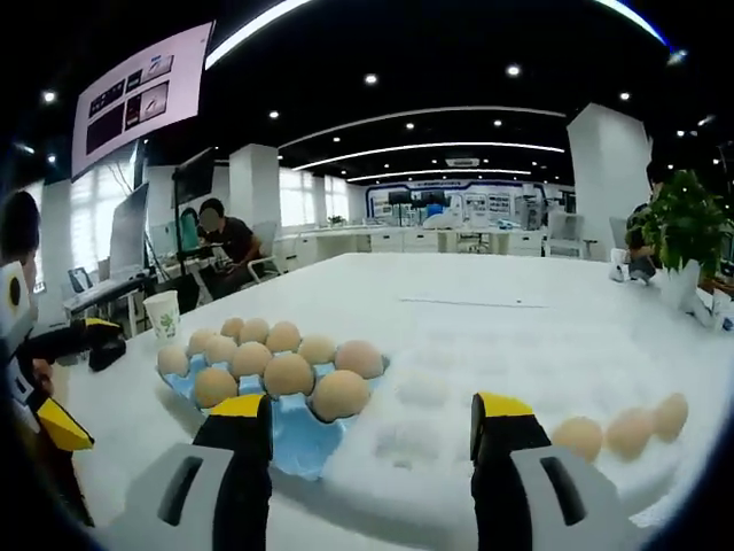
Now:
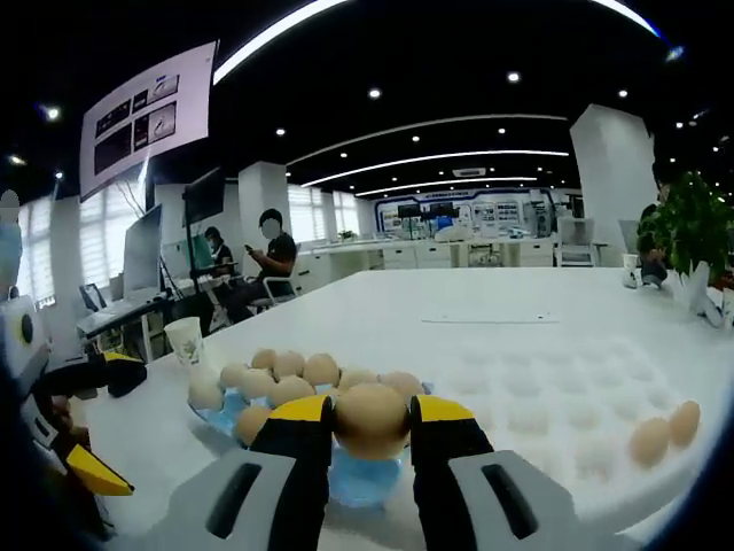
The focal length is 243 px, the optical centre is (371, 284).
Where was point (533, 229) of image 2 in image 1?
[524, 221]
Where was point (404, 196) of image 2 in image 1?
[395, 183]
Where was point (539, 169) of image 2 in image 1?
[534, 163]
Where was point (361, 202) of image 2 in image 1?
[353, 188]
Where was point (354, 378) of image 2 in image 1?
[313, 347]
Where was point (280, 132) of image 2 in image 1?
[273, 115]
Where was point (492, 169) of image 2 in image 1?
[486, 160]
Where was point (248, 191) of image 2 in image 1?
[238, 173]
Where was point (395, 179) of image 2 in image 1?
[387, 166]
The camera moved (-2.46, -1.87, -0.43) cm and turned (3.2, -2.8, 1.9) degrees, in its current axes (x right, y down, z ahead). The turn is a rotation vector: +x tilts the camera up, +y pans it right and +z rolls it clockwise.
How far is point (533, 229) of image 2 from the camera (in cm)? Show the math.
In image 1: (524, 221)
Lens distortion: too large to triangulate
Depth ≈ 266.1 cm
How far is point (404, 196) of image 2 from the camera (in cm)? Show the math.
In image 1: (395, 183)
Lens distortion: small
Without the rotation = (395, 183) rotated by (-3.2, 2.8, -1.9) degrees = (403, 197)
Shift in x = 403 - 404 = -1 px, too small to triangulate
Depth ≈ 583.3 cm
